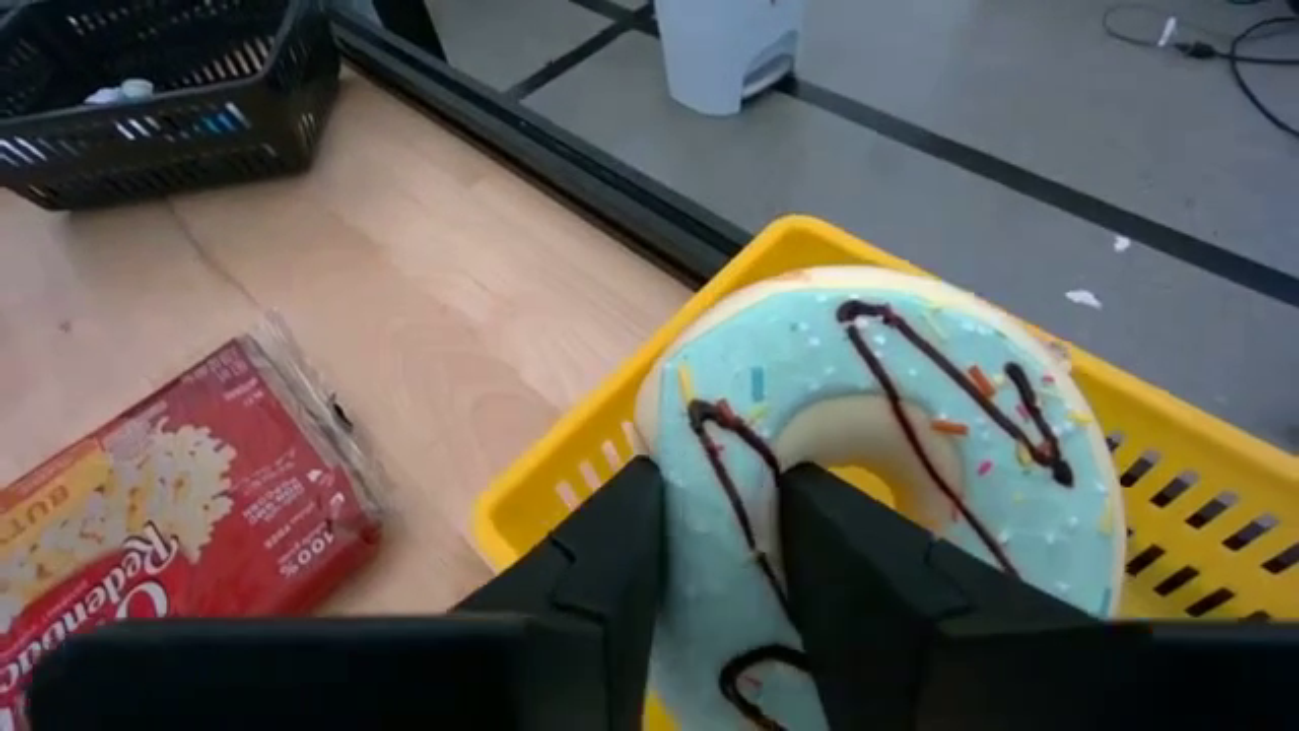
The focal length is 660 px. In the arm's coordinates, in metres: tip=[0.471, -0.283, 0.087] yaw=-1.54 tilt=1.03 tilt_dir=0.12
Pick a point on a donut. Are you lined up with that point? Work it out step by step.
Donut: at (849, 366)
Spot straight below the gripper: (716, 480)
Offset right in the picture ≈ 0.020 m
Offset up in the picture ≈ 0.004 m
Picture right, in the arm's axes = (cos(yaw), sin(yaw)) = (cos(-1.54), sin(-1.54)) = (0.031, -1.000)
Picture up, in the arm's axes = (-sin(yaw), cos(yaw)) = (1.000, 0.031)
Move = offset right * picture right + offset up * picture up = 0.020 * (0.031, -1.000) + 0.004 * (1.000, 0.031) = (0.005, -0.020) m
Goal = tip + move = (0.471, -0.283) + (0.005, -0.020) = (0.476, -0.303) m
Distance to move = sqrt(0.005^2 + (-0.020)^2) = 0.021 m
Lined up (within 0.02 m)? 0.021 >= 0.02, so no
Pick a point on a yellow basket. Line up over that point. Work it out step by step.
Yellow basket: at (1210, 480)
Spot straight below the gripper: (716, 480)
Offset right in the picture ≈ 0.095 m
Offset up in the picture ≈ 0.009 m
Picture right, in the arm's axes = (cos(yaw), sin(yaw)) = (cos(-1.54), sin(-1.54)) = (0.031, -1.000)
Picture up, in the arm's axes = (-sin(yaw), cos(yaw)) = (1.000, 0.031)
Move = offset right * picture right + offset up * picture up = 0.095 * (0.031, -1.000) + 0.009 * (1.000, 0.031) = (0.012, -0.095) m
Goal = tip + move = (0.471, -0.283) + (0.012, -0.095) = (0.483, -0.378) m
Distance to move = sqrt(0.012^2 + (-0.095)^2) = 0.096 m
Lined up to begin with (within 0.02 m)? 0.096 >= 0.02, so no
